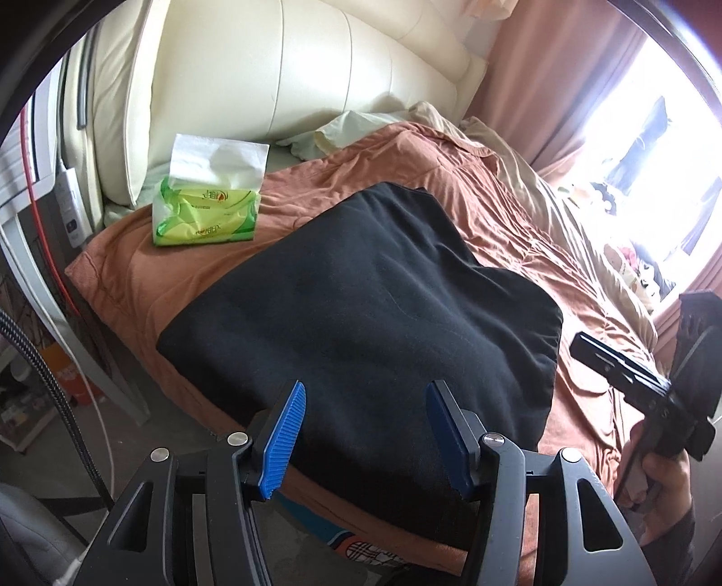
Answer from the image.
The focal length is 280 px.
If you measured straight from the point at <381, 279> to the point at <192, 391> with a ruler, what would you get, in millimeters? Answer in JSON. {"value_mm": 188}
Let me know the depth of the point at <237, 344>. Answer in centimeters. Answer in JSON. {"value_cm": 14.0}
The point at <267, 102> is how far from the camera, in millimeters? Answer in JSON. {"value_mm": 377}
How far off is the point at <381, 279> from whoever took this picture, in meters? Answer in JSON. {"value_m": 0.213}
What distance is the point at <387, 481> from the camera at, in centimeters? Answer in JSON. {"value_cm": 12.4}
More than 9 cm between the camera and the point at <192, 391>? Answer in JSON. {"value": true}
